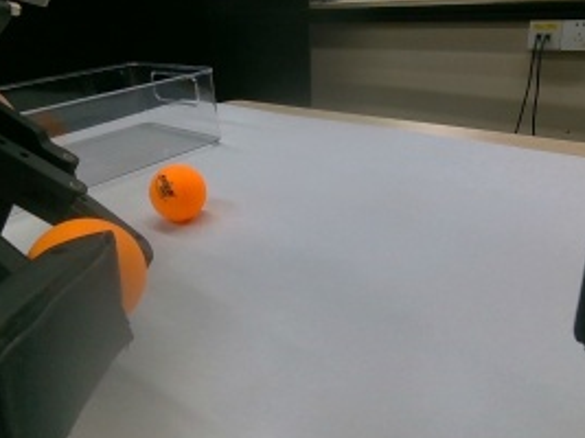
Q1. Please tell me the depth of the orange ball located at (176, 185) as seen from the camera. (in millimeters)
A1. approx. 323 mm

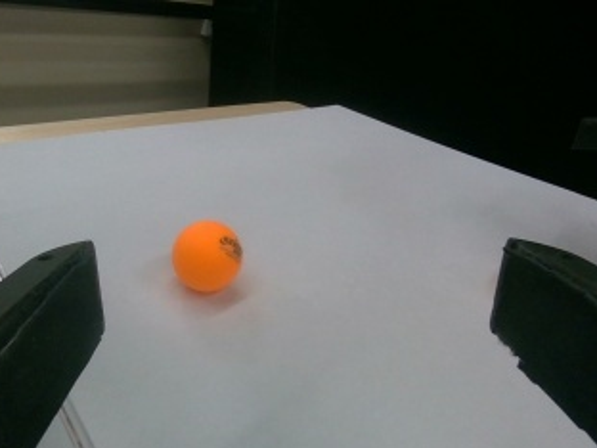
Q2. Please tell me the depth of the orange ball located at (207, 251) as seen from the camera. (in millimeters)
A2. approx. 219 mm

